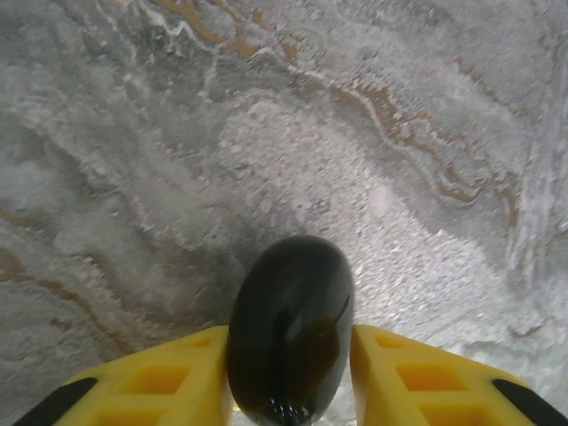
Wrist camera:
Camera-to-spot at 303,356 range? 7.1 cm
Please estimate how far the spot at 175,53 lies from the spot at 434,122. 10.4 cm
How much is the distance from the spot at 303,356 to the spot at 385,114? 9.4 cm
Which is at a greater distance from the camera, the spot at 446,207 or the spot at 359,177? the spot at 446,207
